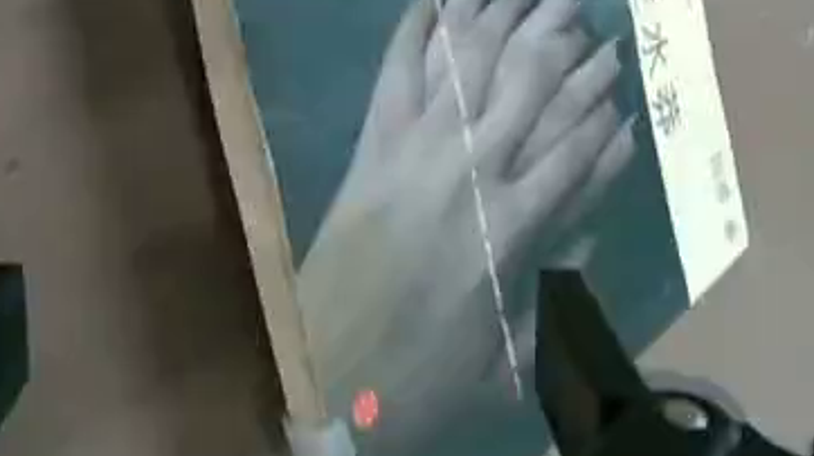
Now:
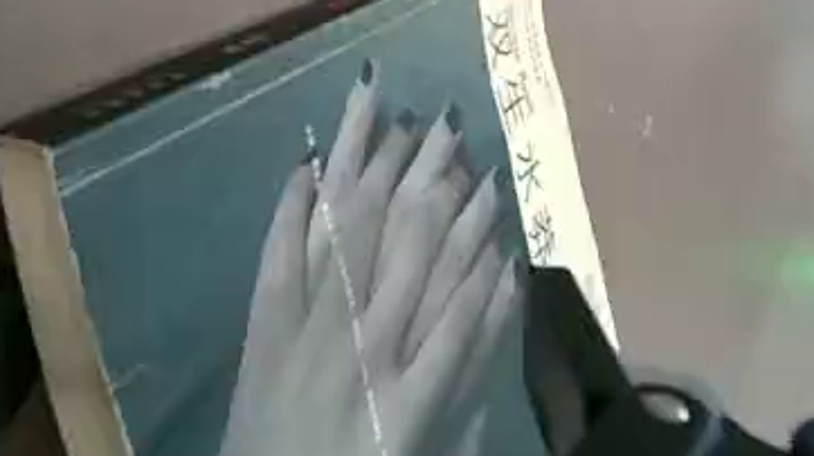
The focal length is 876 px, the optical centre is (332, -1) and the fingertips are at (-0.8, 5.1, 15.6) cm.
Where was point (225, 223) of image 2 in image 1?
[356, 24]
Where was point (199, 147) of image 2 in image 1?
out of view
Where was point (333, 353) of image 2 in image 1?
[445, 151]
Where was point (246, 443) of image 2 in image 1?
[363, 197]
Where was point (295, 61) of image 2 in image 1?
out of view
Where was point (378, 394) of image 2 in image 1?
[485, 195]
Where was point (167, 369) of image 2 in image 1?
[305, 121]
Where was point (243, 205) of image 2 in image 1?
[371, 13]
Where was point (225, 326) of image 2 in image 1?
[351, 101]
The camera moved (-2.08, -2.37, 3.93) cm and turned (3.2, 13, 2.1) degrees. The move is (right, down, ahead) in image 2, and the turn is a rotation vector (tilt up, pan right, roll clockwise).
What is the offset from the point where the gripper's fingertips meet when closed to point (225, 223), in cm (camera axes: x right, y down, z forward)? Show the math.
Same point in image 1: (356, 24)
Lens distortion: small
With the camera's turn undone = (356, 24) rotated by (-3.2, -13, -2.1) degrees = (156, 77)
Shift in y = 77 − 223 = -146 px
Pixels from centre = 77 − (-1) = 78 px
Depth = (focal length × move down − pixels from centre × move ahead) ÷ shift = (876 × (-2.37) − 78 × 3.93) ÷ (-146) = (-2076.12 − 306.54) ÷ (-146) = -2382.66 ÷ (-146) = 16.3 cm
Right of the camera = (x − centre x) × depth ÷ focal length = (225 − 332) × 16.3 ÷ 876 = -2.0 cm
Down from the camera = (y − centre y) × depth ÷ focal length = (223 − (-1)) × 16.3 ÷ 876 = 4.2 cm
Offset = (right, down, depth) − fingertips = (-2.0, 4.2, 16.3) − (-0.8, 5.1, 15.6) = (-1.2, -0.9, 0.7) cm
Would the fingertips close on that exact spot? maybe
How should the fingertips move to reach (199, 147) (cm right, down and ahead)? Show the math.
Same point in image 1: out of view, so can't triangulate
Estimated depth ≈ 15.8 cm
Right of the camera = (x − centre x) × depth ÷ focal length = (199 − 332) × 15.8 ÷ 876 = -2.4 cm
Down from the camera = (y − centre y) × depth ÷ focal length = (147 − (-1)) × 15.8 ÷ 876 = 2.7 cm
Offset = (right, down, depth) − fingertips = (-2.4, 2.7, 15.8) − (-0.8, 5.1, 15.6) = (-1.6, -2.4, 0.2) cm
Would the fingertips close on that exact spot? no
